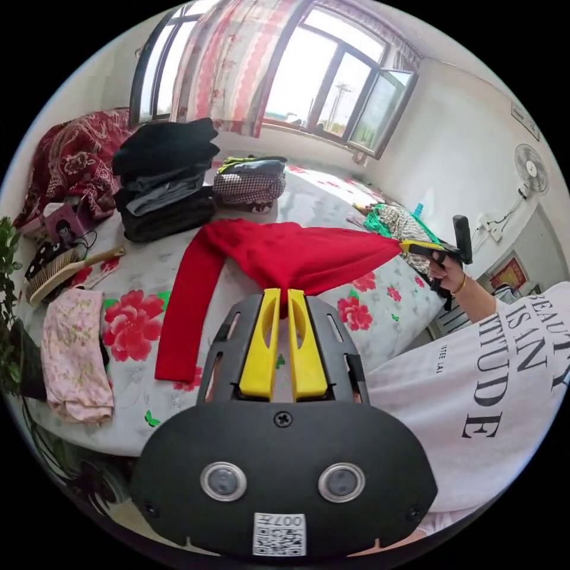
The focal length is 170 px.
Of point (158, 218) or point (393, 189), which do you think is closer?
point (158, 218)

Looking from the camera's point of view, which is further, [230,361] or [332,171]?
[332,171]

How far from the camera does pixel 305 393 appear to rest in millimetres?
61

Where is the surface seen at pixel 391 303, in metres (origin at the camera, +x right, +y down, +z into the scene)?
(0.422, 0.055, 0.591)

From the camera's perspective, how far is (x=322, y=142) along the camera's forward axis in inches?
59.32

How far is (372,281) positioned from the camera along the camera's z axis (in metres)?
0.64

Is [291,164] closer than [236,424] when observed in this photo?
No

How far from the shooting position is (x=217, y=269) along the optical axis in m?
0.47

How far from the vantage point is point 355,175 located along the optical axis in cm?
205.5

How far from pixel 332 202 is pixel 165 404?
4.360ft

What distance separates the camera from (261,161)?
53.0 cm

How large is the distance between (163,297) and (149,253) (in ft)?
0.68

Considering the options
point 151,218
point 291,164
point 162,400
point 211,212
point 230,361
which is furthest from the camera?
point 291,164

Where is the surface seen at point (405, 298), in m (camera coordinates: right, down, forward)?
(0.531, 0.043, 0.635)

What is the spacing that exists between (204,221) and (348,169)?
7.657 feet

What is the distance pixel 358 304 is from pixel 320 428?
21.59 inches

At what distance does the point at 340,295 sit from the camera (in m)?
0.54

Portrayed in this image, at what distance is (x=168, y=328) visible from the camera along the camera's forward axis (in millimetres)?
336

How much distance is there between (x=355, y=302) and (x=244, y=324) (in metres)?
0.53

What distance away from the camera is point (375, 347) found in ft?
1.47

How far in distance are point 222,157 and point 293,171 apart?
67.0cm

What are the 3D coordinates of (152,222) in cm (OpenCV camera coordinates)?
(-47.3, -23.5, 44.6)

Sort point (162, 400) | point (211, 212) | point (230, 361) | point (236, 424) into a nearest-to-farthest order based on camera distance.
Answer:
point (236, 424)
point (230, 361)
point (162, 400)
point (211, 212)
